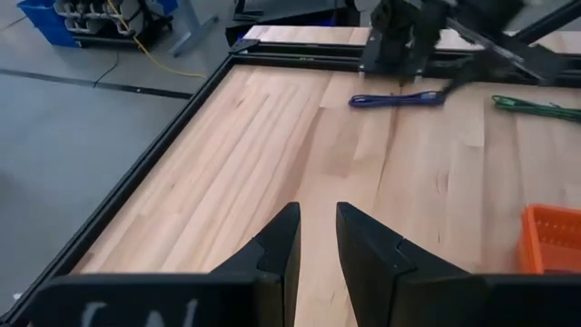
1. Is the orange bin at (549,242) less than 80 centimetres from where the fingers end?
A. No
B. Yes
B.
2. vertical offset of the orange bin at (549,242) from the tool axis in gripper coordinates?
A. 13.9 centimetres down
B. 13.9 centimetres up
A.
